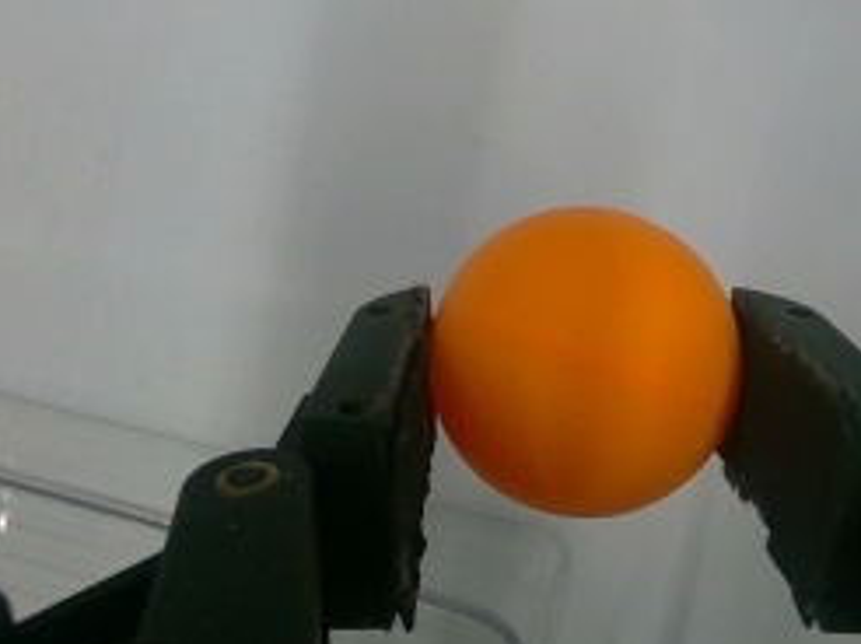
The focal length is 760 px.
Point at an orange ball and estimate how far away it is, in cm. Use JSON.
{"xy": [582, 372], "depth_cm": 7.3}
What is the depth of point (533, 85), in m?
0.220
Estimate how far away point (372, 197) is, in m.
0.228
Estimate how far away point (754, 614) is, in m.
0.203
